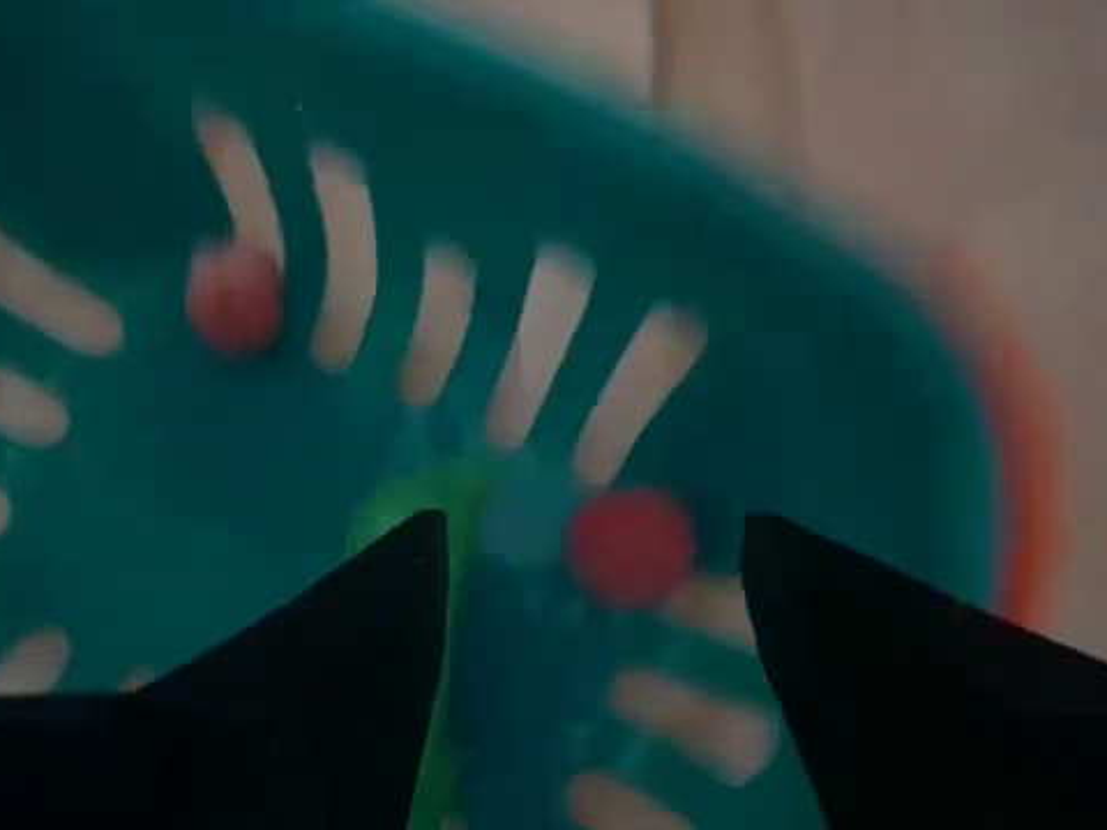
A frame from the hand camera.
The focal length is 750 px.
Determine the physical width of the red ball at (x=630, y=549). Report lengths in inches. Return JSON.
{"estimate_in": 1.3}
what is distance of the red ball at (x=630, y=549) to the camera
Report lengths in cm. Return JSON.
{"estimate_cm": 19.6}
